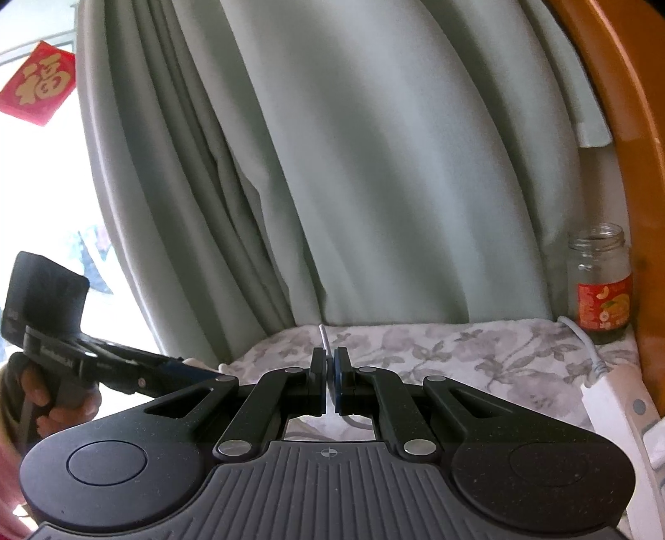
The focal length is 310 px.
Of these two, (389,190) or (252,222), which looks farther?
(252,222)

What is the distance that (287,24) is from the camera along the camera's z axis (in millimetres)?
336

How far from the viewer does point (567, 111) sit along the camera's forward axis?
0.21 m

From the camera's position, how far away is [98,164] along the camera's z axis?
17.92 inches

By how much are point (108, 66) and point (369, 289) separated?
695 mm

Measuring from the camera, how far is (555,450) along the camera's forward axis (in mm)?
42

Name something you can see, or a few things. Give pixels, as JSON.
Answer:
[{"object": "wooden headboard", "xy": [625, 103]}, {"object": "white power strip", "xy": [616, 399]}, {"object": "glass jar", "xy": [602, 283]}, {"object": "lace", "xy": [326, 345]}]

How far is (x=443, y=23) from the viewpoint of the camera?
0.774ft

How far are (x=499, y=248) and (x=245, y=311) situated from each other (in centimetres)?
49.2

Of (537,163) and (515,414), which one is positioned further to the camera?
(537,163)

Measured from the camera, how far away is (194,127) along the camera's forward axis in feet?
1.87

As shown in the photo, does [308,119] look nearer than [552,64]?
No

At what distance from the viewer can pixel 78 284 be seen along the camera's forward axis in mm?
203

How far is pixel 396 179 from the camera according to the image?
1.243ft

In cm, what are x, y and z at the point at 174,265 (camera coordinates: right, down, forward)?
(-29.8, -1.0, 53.9)

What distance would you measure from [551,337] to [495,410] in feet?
0.96

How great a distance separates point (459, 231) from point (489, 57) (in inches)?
8.01

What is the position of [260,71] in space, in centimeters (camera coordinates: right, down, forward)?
(-10.6, -29.6, 38.8)
